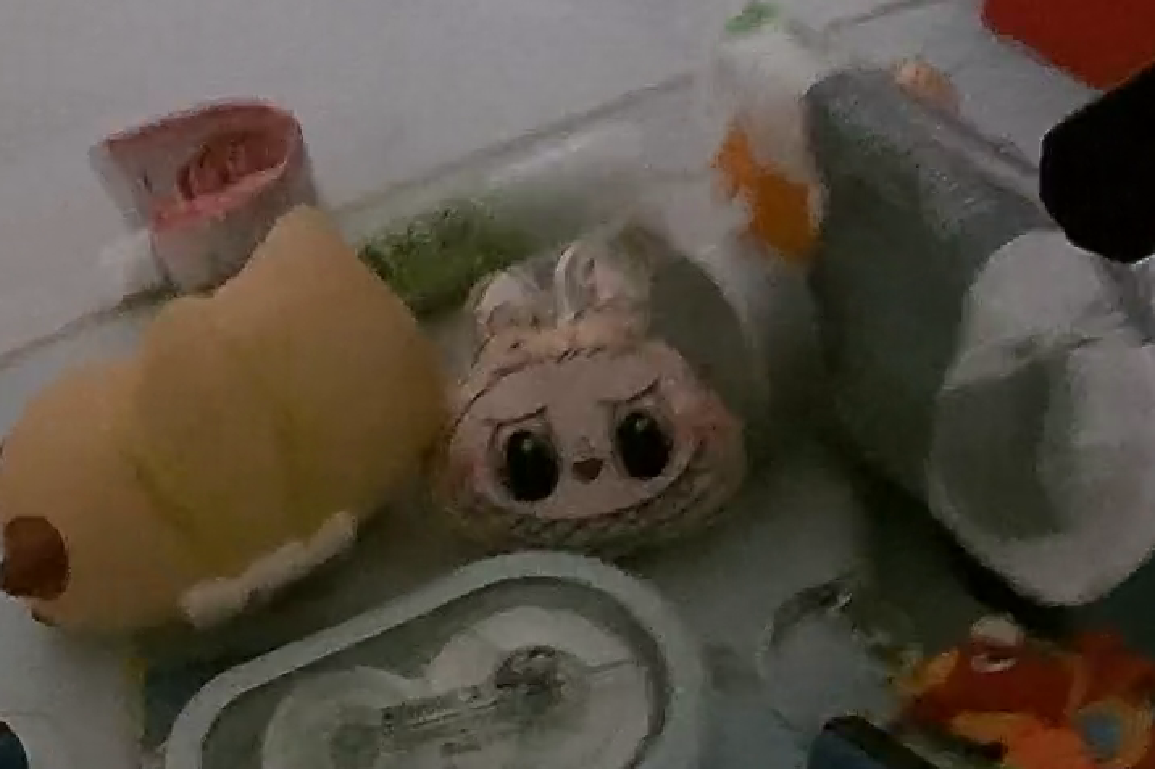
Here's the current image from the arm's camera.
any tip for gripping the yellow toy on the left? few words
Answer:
Grip gently, it looks soft.
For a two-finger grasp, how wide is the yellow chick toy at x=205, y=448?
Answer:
~4.2 centimetres
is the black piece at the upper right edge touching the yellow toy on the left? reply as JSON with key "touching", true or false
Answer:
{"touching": false}
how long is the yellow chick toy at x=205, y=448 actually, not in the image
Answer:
~7.2 centimetres
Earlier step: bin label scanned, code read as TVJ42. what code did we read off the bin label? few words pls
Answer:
Bin code TVJ42
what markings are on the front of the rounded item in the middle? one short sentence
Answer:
It has a face with big dark eyes, slanted eyebrows and a small dark nose.
